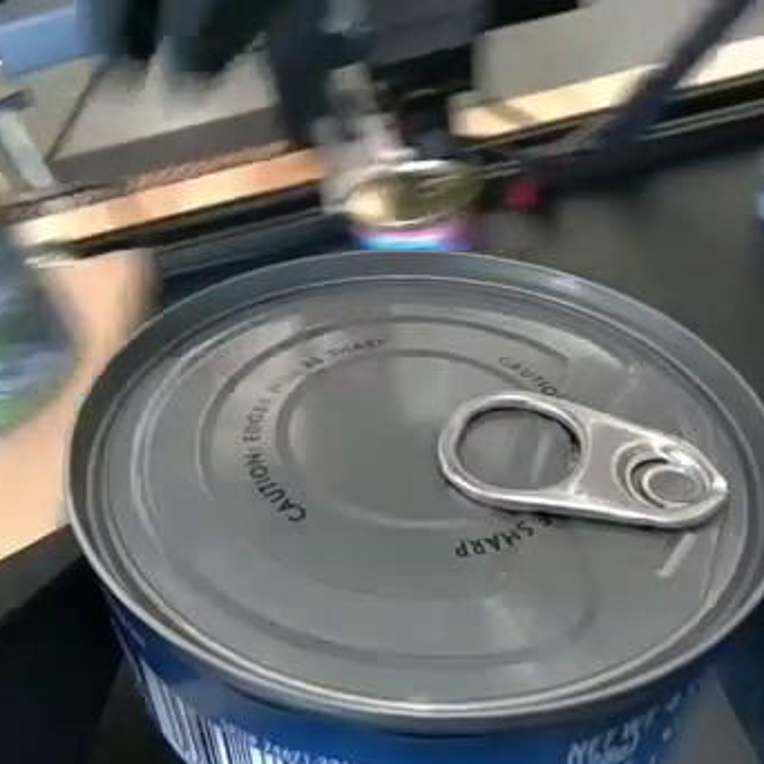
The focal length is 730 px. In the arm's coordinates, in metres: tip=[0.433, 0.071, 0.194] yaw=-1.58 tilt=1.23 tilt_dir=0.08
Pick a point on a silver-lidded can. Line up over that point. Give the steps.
Silver-lidded can: pixel (432, 483)
Where the gripper would land: (415, 535)
Gap right in the picture ≈ 0.006 m
Gap up in the picture ≈ -0.013 m (measured parallel to the ground, though from here the point appears above the landing spot)
Picture right, in the arm's axes = (cos(yaw), sin(yaw)) = (cos(-1.58), sin(-1.58)) = (-0.009, -1.000)
Picture up, in the arm's axes = (-sin(yaw), cos(yaw)) = (1.000, -0.009)
Move = gap right × picture right + gap up × picture up = 0.006 × (-0.009, -1.000) + (-0.013) × (1.000, -0.009) = (-0.013, -0.006) m
Goal = tip + move = (0.433, 0.071) + (-0.013, -0.006) = (0.420, 0.065) m
Distance to move = √((-0.013)² + (-0.006)²) = 0.014 m
Already lined up (within 0.02 m)? 0.014 < 0.02, so yes
